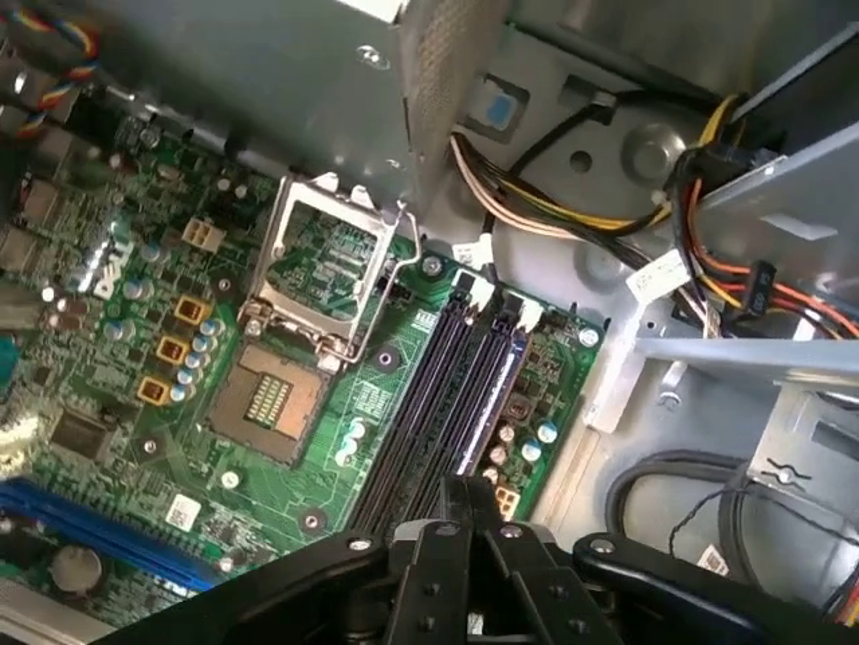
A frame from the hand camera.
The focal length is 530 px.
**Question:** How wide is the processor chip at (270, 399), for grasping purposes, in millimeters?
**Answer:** I'd say 40 millimeters.

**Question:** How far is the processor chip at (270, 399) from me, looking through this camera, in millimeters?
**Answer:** Somewhere near 222 millimeters.

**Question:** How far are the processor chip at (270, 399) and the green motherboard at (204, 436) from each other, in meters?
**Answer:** Close to 0.032 meters.

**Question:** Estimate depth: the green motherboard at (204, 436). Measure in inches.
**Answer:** 8.8 inches from the camera.

